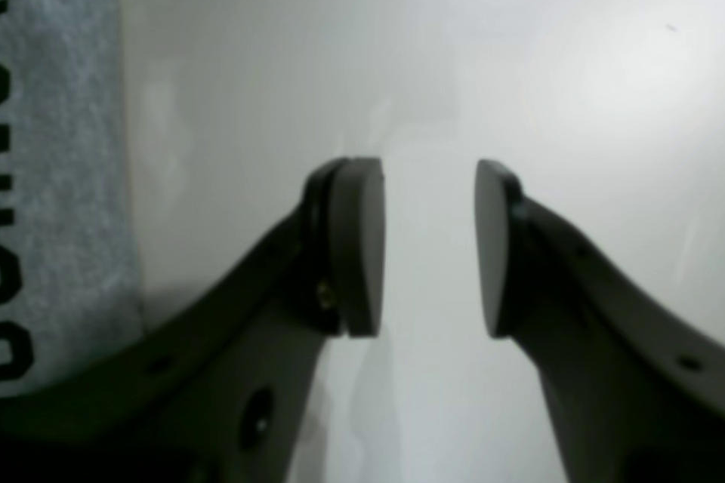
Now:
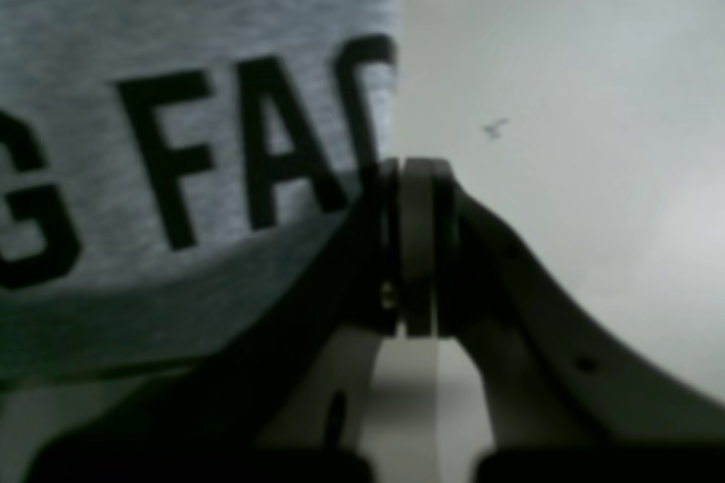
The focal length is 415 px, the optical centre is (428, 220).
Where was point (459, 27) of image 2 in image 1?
out of view
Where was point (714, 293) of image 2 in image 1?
out of view
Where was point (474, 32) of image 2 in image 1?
out of view
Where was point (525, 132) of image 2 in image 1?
out of view
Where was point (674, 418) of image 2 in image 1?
on the gripper
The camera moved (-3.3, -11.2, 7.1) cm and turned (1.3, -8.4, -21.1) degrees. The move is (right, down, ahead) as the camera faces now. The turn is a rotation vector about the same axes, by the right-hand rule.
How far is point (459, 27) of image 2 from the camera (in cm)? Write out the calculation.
Same point in image 1: out of view, so can't triangulate
Estimated depth ~ 11.7 cm
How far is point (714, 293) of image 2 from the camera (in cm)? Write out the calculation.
Same point in image 1: out of view, so can't triangulate
Estimated depth ~ 11.8 cm
